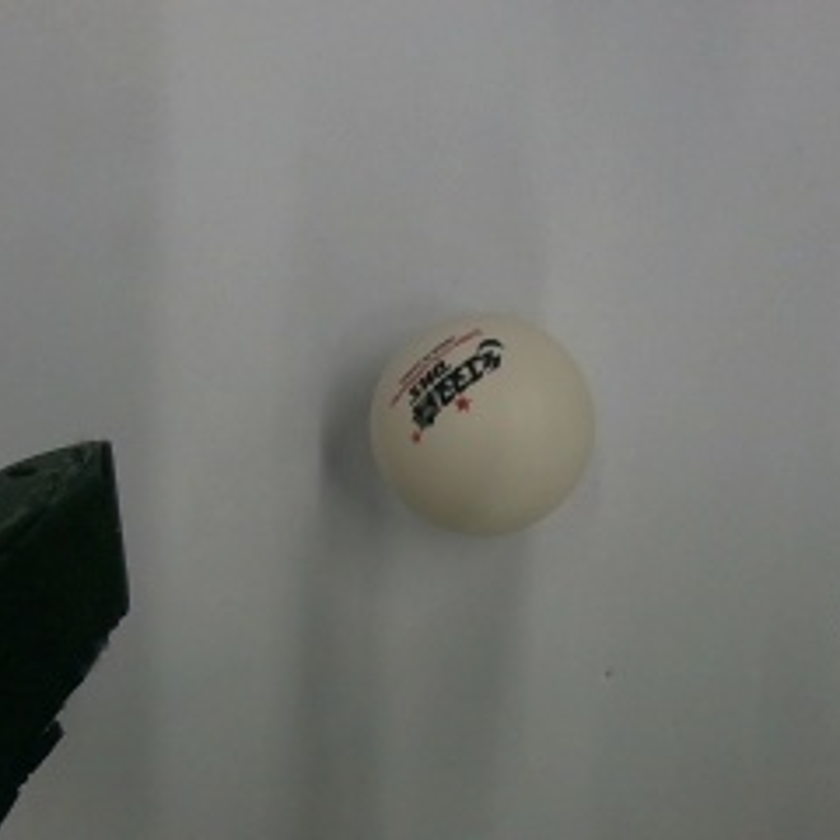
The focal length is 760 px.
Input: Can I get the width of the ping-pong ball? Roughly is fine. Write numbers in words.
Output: Thirty-eight millimetres.
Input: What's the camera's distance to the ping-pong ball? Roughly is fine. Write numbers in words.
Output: One hundred twenty-two millimetres.
